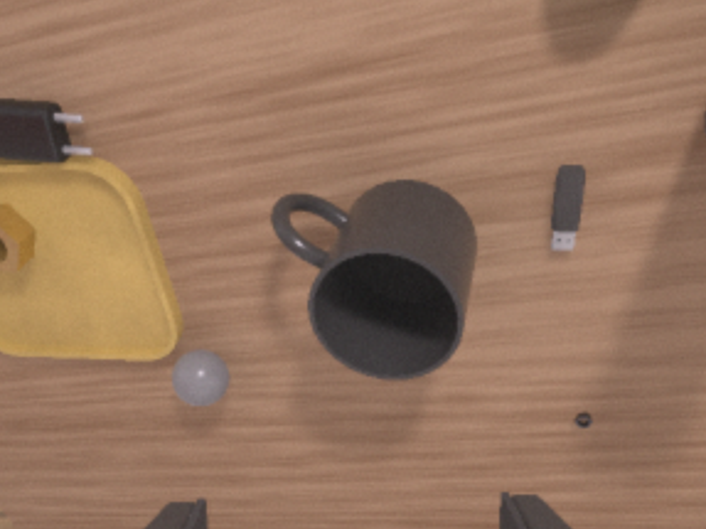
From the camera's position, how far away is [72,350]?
1.750 ft

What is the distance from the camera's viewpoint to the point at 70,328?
20.84 inches

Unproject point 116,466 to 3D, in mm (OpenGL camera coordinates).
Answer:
(-204, -175, -607)

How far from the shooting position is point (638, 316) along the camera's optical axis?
427 mm

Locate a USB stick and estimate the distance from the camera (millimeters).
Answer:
(567, 205), 395 millimeters

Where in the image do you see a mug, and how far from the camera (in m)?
[387, 294], 0.453 m

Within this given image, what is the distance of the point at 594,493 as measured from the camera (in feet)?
1.657

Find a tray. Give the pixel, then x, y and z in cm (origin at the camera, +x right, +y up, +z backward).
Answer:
(75,264), at (-18.7, -0.3, -49.7)

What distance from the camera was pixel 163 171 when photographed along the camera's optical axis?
1.475 ft

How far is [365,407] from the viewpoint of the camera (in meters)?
0.511

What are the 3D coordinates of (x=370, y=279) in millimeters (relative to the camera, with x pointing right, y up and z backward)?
(10, -11, -451)

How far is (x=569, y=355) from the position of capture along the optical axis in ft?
1.481

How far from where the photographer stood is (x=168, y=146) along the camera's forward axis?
0.441m

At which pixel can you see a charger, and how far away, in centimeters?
[25, 129], 43.4 centimeters
